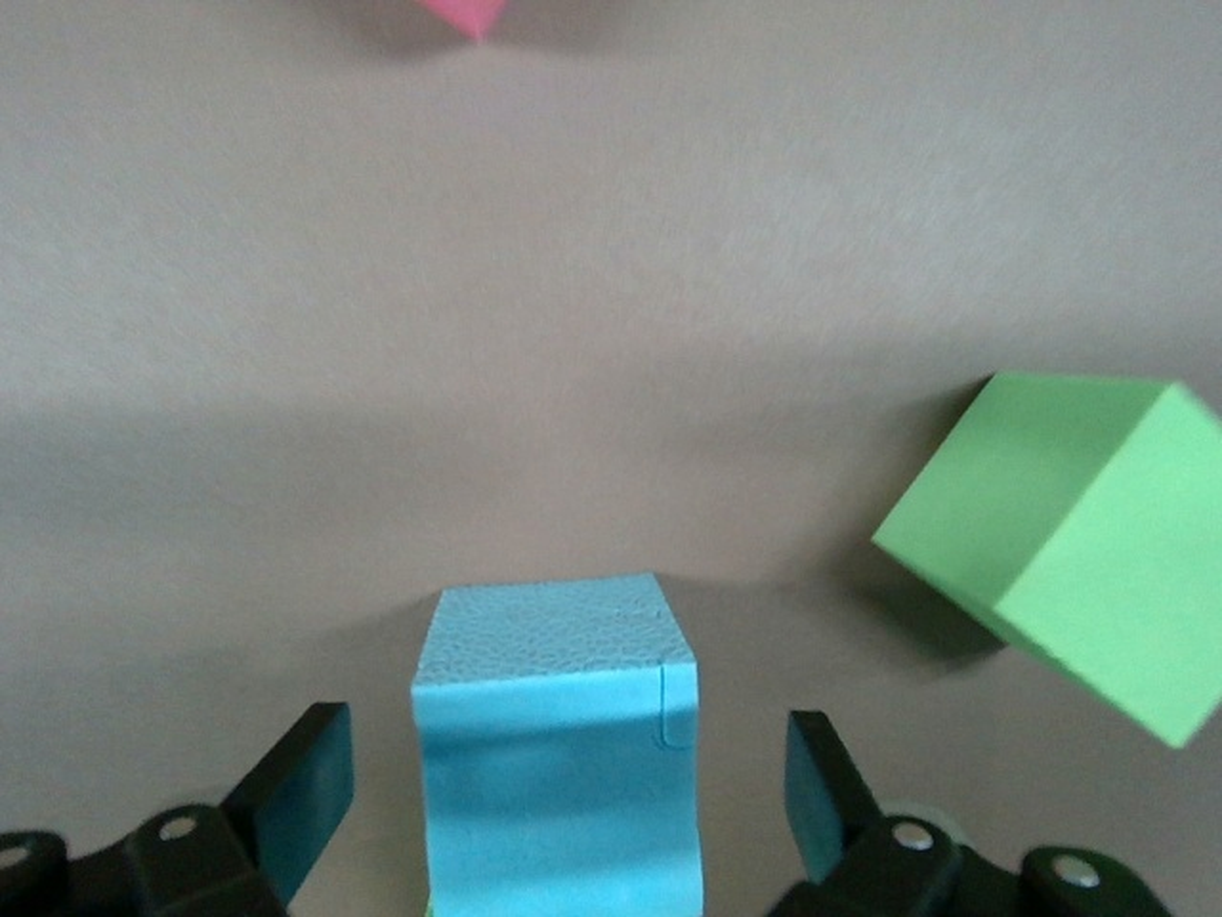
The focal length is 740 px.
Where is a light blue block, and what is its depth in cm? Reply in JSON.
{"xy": [554, 688], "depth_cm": 14.1}
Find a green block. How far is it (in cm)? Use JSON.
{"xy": [1062, 516], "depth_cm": 15.9}
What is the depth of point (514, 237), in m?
0.187
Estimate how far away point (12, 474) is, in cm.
18.4
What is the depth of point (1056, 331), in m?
0.208
